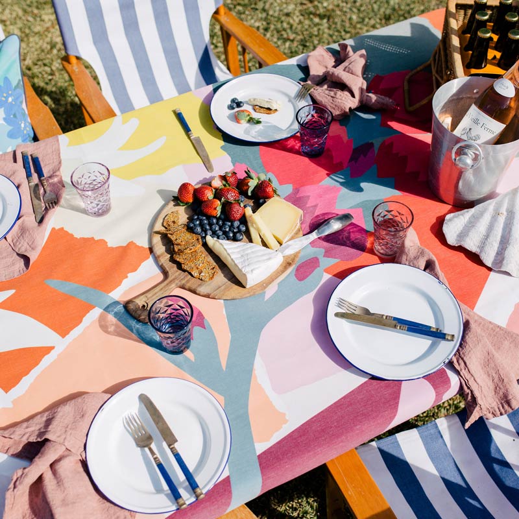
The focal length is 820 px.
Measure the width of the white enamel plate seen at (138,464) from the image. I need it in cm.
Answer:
I'd put it at 25.7 centimeters.
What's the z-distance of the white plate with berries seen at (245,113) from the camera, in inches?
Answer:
Somewhere near 73.2 inches.
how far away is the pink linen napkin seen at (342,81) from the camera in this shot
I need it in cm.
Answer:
It's roughly 188.0 centimeters from the lens.
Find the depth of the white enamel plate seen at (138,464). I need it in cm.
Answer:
Somewhere near 141.3 centimeters.
